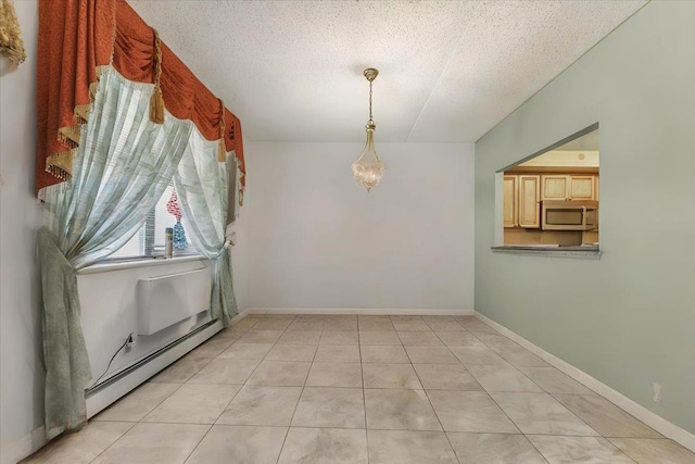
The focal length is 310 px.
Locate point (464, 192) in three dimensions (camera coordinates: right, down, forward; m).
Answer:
(1.75, -0.59, 4.57)

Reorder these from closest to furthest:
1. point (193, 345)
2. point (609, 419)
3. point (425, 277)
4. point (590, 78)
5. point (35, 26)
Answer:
1. point (35, 26)
2. point (609, 419)
3. point (590, 78)
4. point (193, 345)
5. point (425, 277)

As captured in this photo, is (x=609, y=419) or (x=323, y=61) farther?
(x=323, y=61)

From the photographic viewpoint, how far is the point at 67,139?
1.44 metres

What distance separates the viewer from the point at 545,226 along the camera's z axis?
497cm

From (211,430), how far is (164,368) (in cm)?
109

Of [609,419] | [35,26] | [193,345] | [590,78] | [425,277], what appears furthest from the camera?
[425,277]

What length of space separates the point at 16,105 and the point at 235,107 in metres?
2.23

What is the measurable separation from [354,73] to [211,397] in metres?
2.78

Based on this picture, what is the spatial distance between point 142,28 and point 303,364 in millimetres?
2756

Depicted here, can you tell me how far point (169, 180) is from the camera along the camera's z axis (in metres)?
2.32

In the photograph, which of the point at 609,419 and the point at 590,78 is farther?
the point at 590,78

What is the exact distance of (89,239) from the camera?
167 centimetres

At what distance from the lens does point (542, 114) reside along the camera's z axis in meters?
2.89

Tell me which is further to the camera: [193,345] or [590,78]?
[193,345]

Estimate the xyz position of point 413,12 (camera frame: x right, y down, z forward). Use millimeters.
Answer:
(424, -1417, 1972)

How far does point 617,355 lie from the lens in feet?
6.70

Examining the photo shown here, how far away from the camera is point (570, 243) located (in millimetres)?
5230

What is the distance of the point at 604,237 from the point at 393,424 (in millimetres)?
1927

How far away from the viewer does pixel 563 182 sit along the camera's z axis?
5066mm

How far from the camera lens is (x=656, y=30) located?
1.81 metres

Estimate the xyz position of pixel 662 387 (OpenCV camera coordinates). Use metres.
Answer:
(1.79, 0.88, 1.73)

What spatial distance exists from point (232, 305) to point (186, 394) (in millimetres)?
1540
